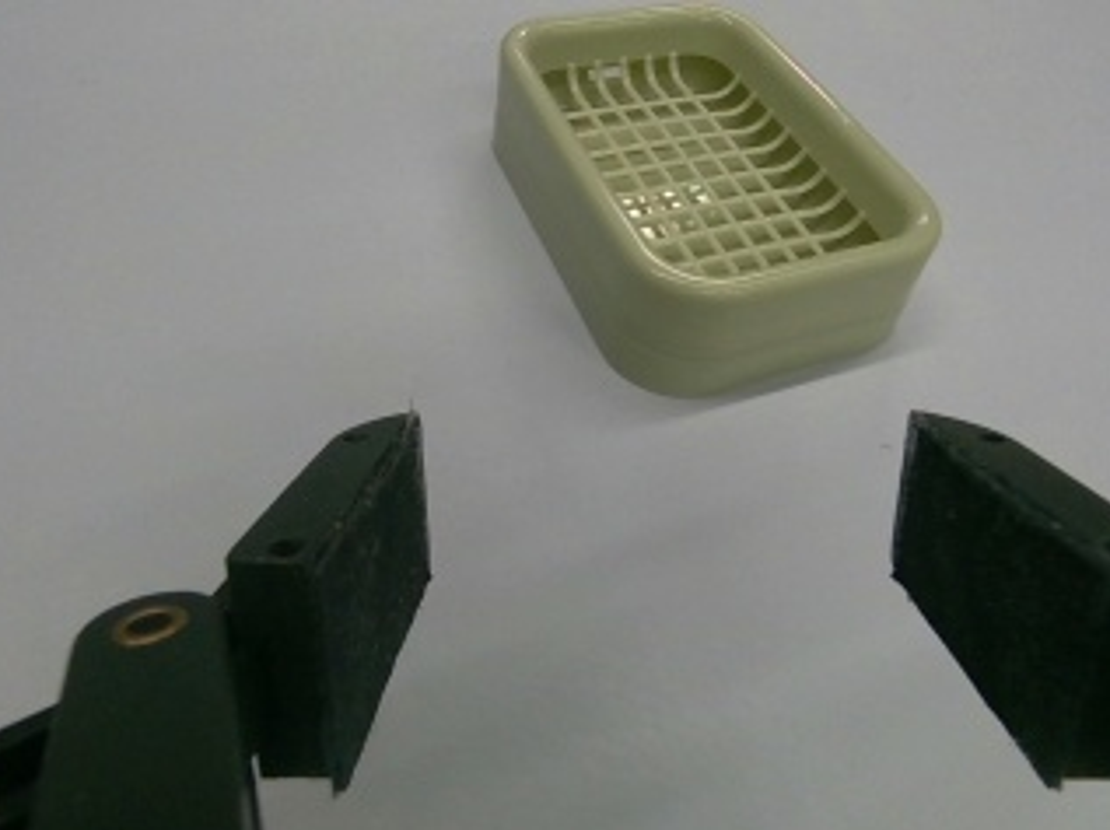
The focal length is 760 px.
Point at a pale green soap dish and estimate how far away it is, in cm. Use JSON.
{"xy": [716, 194], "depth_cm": 21.6}
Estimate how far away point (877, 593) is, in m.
0.16
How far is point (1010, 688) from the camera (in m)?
0.08
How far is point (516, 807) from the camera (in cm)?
13.1
